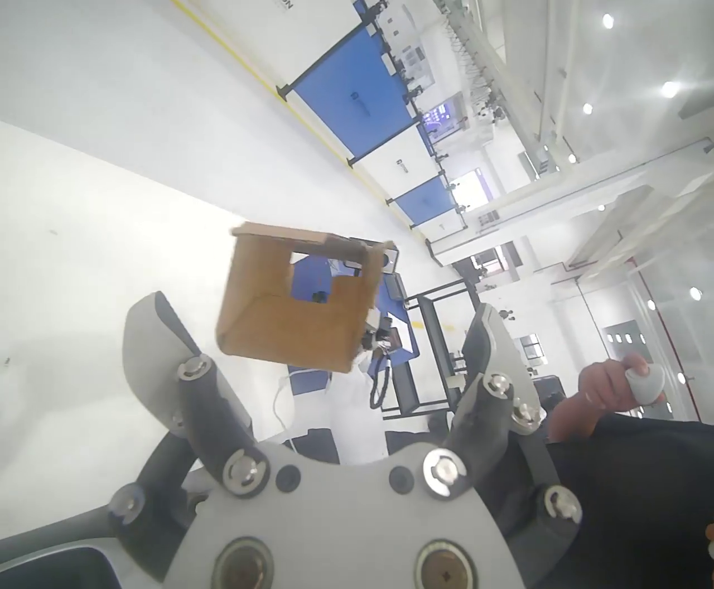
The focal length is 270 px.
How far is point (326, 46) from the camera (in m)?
2.561
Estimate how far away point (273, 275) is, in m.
0.168
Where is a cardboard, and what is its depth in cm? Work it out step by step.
Position in the image: (261, 322)
Opposite edges: (226, 285), (369, 308)
Size in pixels = sqrt((369 - 226)^2 + (308 - 285)^2) = 145 px
True size ≈ 8.9 cm
Distance = focal length * true size / size in pixels = 270 * 8.9 / 145 = 16.6 cm
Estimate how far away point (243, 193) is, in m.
1.921
